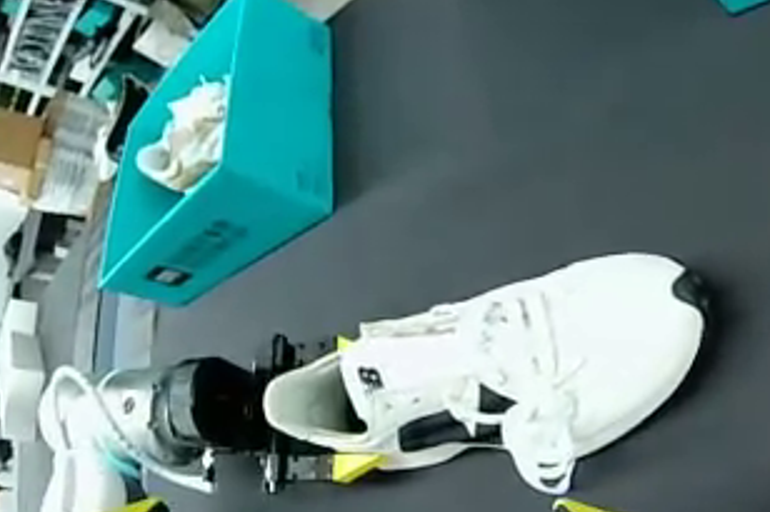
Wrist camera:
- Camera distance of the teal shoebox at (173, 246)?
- 592 millimetres
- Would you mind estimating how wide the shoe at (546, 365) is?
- 98 millimetres
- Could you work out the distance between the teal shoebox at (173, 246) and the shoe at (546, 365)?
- 470 millimetres
